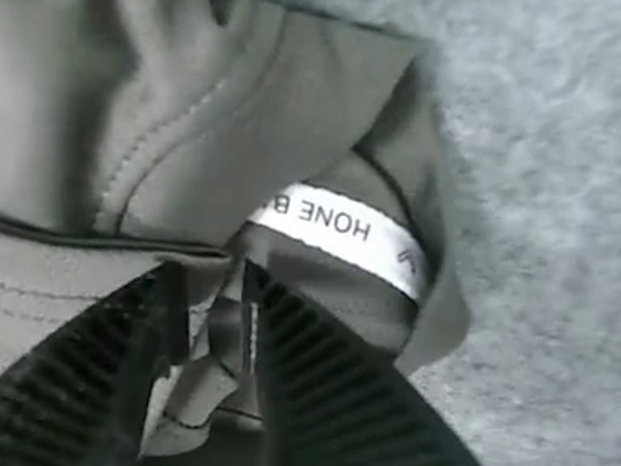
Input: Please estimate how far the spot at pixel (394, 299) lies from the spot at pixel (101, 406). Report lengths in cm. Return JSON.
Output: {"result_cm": 7.0}
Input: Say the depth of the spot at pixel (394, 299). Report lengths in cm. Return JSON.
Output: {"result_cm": 14.9}
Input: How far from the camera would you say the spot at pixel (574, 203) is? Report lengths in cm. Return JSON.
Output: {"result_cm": 14.6}
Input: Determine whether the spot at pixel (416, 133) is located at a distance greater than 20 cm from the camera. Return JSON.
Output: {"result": false}
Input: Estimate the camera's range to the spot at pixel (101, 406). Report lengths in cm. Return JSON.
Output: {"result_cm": 9.7}
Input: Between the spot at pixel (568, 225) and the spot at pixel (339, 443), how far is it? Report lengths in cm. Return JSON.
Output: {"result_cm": 7.9}
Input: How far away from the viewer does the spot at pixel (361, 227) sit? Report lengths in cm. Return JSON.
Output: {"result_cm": 14.3}
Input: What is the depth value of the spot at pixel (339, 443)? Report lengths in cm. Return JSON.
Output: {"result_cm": 9.4}
